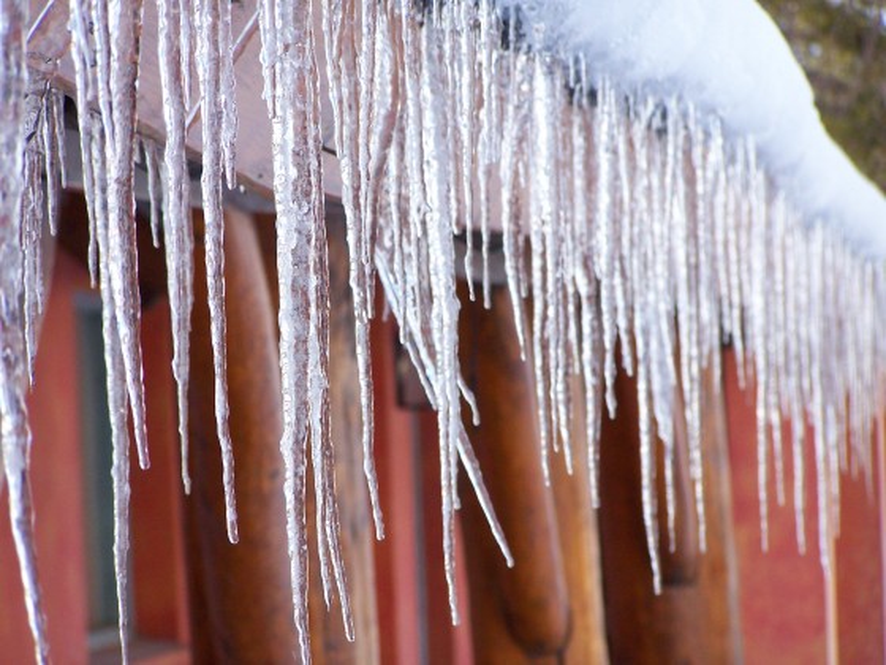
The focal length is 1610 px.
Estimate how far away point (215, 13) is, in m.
1.334
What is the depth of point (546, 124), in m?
1.926
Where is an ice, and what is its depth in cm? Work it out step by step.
Pixel: (152, 187)
Edge pixels: (149, 140), (157, 247)
Size in pixels = sqrt((157 - 149)**2 + (247 - 140)**2) = 107 px
Physical size ~ 12.0 cm
Depth = focal length * physical size / size in pixels = 1610 * 12.0 / 107 = 180.6 cm
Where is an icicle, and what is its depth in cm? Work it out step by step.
Pixel: (440, 296)
Edge pixels: (426, 30), (454, 619)
Size in pixels = sqrt((454 - 426)**2 + (619 - 30)**2) = 590 px
Physical size ~ 57.9 cm
Depth = focal length * physical size / size in pixels = 1610 * 57.9 / 590 = 158.0 cm
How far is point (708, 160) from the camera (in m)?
2.352
